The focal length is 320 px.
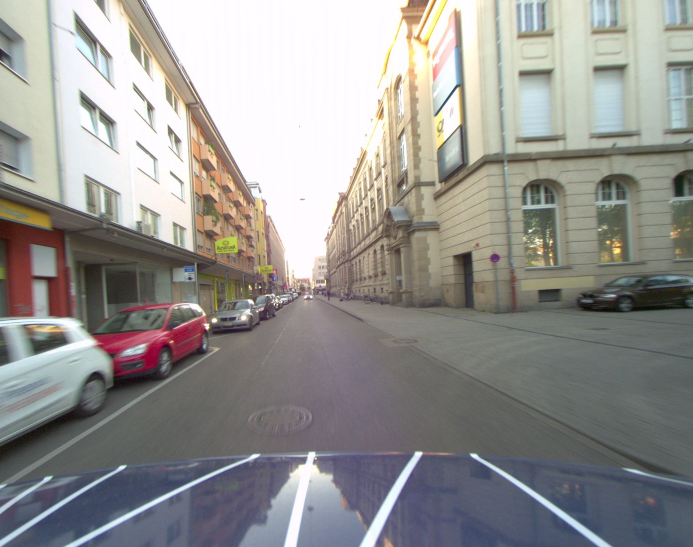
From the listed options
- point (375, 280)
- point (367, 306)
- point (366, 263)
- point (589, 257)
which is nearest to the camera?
point (589, 257)

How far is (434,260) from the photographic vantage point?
68.3ft

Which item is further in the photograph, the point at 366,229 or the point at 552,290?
the point at 366,229

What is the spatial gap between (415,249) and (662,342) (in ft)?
44.5

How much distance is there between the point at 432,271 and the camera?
68.1 feet

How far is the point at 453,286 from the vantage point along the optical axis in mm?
19260

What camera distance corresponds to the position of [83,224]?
28.4ft

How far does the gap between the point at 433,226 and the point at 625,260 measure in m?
9.16

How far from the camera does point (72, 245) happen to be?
977 centimetres

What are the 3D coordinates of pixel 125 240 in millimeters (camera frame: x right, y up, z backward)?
(-8121, 1217, -10825)

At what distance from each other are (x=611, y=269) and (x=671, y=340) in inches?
346

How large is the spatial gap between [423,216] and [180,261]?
15531 millimetres

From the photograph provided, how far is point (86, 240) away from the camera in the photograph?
1045 centimetres

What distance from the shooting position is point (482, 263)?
16071 mm

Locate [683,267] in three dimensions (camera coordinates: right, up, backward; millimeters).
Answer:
(15376, 159, -16449)

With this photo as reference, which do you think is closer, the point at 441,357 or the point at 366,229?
the point at 441,357

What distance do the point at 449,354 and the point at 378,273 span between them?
87.2 feet

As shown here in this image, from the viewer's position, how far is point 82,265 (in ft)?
40.4

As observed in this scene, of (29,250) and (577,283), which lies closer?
(29,250)

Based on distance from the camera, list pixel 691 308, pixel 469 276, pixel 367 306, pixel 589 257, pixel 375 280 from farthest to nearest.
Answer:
pixel 375 280 → pixel 367 306 → pixel 469 276 → pixel 589 257 → pixel 691 308

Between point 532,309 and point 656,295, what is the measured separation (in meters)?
3.96

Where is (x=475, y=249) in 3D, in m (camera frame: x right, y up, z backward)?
(6.35, 1.13, -16.80)

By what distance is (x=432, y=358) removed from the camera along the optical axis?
7.63 metres
